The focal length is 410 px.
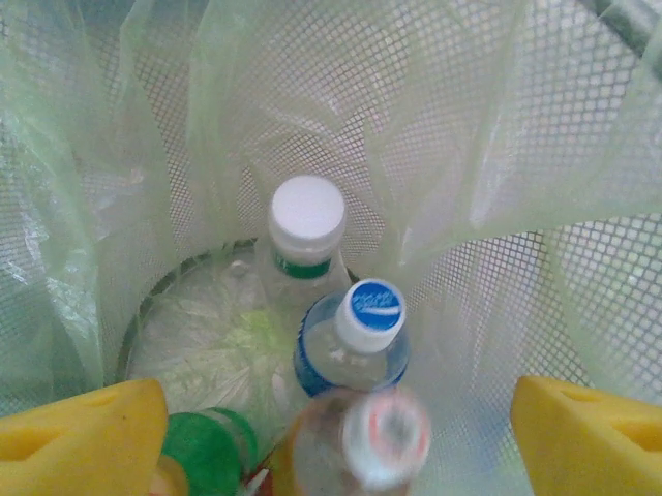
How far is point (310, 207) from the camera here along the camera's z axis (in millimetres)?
198

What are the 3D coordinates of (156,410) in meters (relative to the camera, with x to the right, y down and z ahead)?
(-0.040, 0.037, 0.092)

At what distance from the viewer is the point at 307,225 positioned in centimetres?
19.5

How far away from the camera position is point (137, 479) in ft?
0.27

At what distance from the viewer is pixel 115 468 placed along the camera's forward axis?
0.07m

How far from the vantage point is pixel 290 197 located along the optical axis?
0.658 ft

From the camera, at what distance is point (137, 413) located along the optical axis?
0.08 meters

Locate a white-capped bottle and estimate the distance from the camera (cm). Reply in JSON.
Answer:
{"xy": [305, 222], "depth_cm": 19.5}

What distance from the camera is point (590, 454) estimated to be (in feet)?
0.22

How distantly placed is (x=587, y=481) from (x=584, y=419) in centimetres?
1.0

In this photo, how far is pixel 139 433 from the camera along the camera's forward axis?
0.273ft

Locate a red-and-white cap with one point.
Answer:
(383,439)

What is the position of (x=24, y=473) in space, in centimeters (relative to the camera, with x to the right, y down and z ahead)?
(-4.3, 3.2, 5.7)
